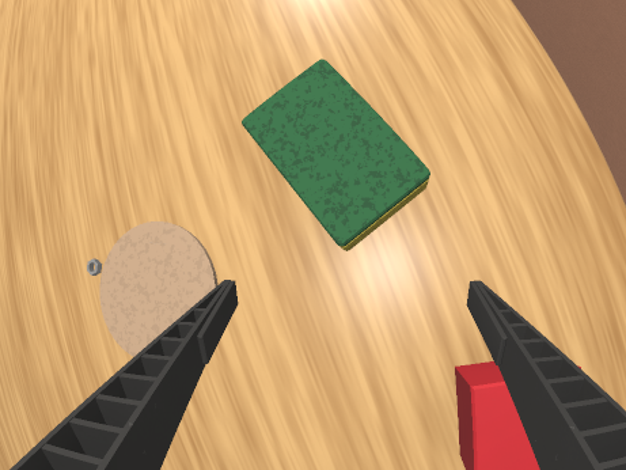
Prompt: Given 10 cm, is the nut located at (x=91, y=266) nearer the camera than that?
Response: No

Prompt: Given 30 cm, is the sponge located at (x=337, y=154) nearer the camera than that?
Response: Yes

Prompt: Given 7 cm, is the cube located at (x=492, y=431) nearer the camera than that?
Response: No

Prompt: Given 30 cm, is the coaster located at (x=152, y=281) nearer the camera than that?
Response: Yes

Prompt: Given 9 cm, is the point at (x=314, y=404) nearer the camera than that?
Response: No

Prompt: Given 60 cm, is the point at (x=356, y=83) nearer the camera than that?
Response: Yes

